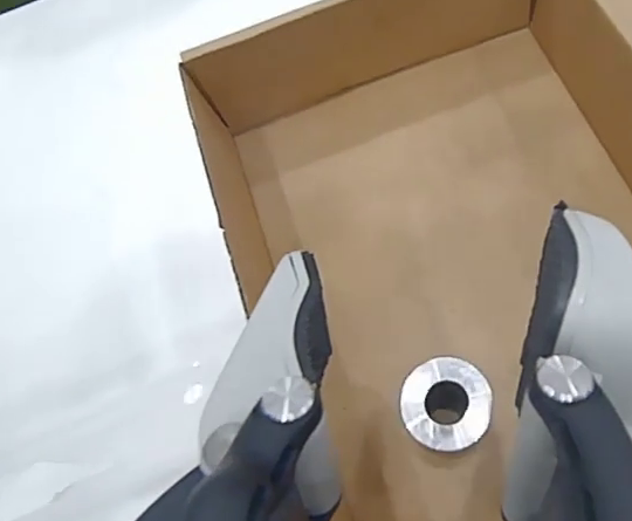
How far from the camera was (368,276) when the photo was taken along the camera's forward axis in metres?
0.308

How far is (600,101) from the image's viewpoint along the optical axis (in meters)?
0.285

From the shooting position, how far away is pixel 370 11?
1.009 ft

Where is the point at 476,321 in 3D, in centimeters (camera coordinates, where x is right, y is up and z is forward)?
(8.1, -3.1, 28.3)

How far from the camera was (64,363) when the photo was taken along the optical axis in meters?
0.341

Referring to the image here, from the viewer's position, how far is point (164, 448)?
1.008 feet

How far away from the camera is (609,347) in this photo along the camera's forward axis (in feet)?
0.294

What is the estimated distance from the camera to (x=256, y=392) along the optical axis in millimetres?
98

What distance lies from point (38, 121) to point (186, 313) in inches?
7.26

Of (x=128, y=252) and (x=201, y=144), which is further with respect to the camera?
(x=128, y=252)

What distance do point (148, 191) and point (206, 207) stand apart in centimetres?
4.1

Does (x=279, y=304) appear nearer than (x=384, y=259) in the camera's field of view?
Yes

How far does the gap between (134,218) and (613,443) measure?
13.11 inches

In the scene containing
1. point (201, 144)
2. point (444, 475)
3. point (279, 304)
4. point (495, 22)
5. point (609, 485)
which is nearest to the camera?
point (609, 485)

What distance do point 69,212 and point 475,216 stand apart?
0.247 m

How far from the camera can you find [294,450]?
87 millimetres

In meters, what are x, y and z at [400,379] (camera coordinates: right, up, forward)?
(0.041, -0.060, 0.283)
